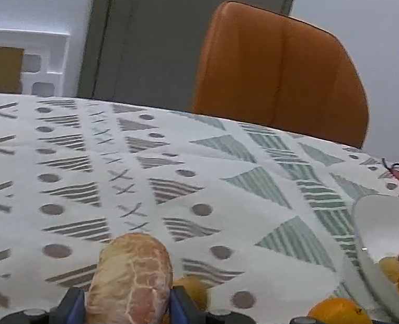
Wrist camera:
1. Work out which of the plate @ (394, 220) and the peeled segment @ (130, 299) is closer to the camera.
The peeled segment sits closer.
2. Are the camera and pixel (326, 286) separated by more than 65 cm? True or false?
False
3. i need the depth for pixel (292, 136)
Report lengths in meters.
It's about 0.586 m away.
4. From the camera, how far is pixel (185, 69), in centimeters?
I'd say 176.3 cm.
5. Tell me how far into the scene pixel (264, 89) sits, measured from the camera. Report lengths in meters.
Around 0.836 m.
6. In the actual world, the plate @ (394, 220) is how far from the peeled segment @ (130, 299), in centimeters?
About 36.4 cm, straight-line.
